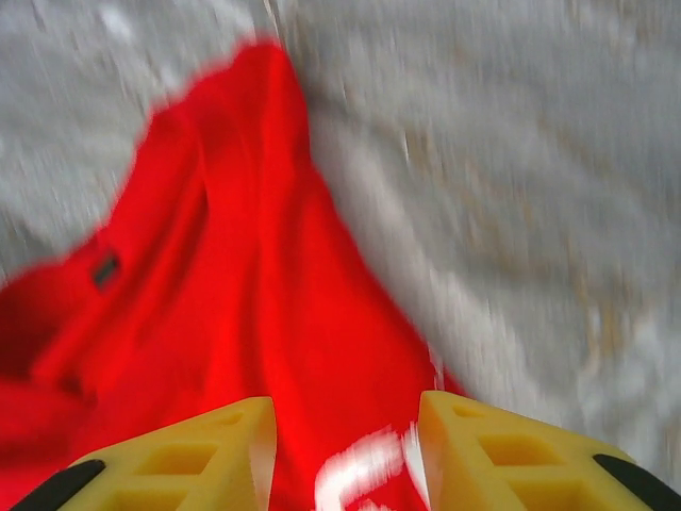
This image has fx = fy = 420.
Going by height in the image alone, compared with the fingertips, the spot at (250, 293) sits higher.
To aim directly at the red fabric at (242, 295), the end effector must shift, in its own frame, down.
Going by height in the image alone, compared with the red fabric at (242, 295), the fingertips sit lower.
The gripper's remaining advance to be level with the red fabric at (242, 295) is 9 centimeters.
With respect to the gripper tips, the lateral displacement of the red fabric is 4 centimeters to the left.
